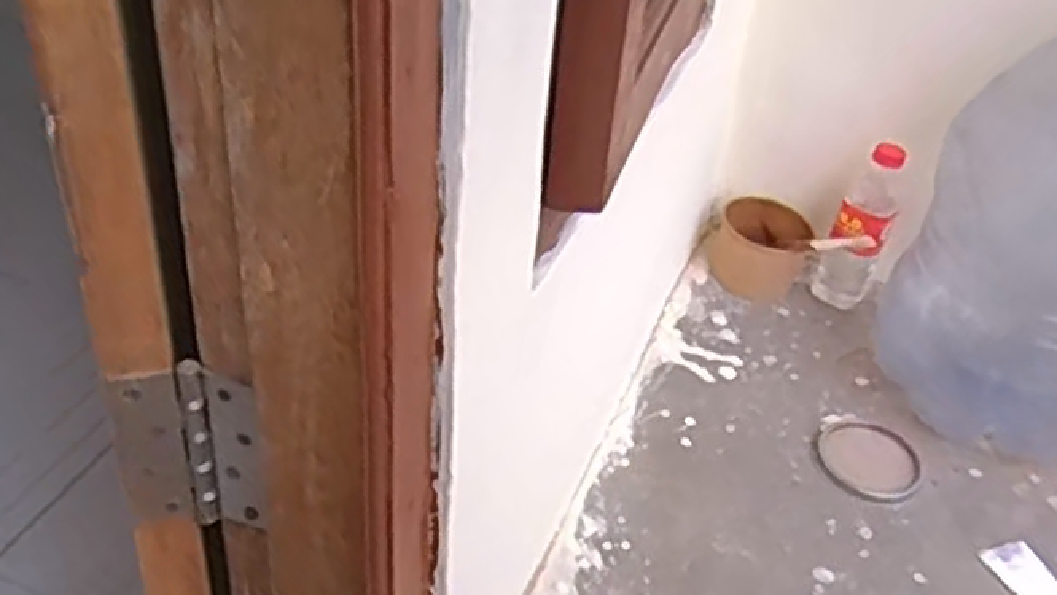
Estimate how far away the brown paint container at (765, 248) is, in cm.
116.8
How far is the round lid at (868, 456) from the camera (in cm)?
97.9
